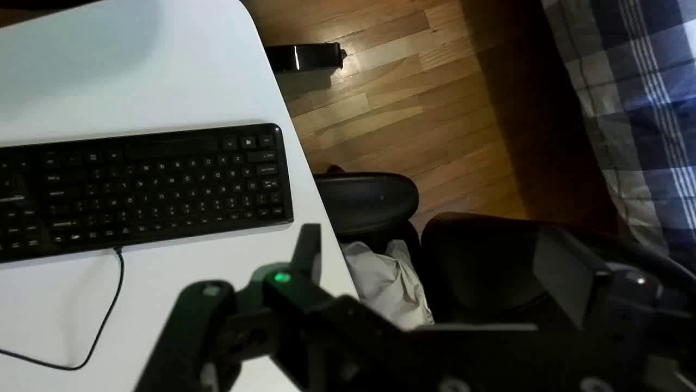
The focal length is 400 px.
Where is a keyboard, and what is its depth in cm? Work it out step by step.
Location: (100, 194)
Opposite edges: (133, 135), (147, 242)
Apparent size = sqrt((147 - 133)^2 + (242 - 135)^2) = 108 px
True size: about 13.7 cm
Depth = focal length * true size / apparent size = 400 * 13.7 / 108 = 50.7 cm
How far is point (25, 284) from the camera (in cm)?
50.4
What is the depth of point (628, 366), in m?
0.076
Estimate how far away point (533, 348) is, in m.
0.090
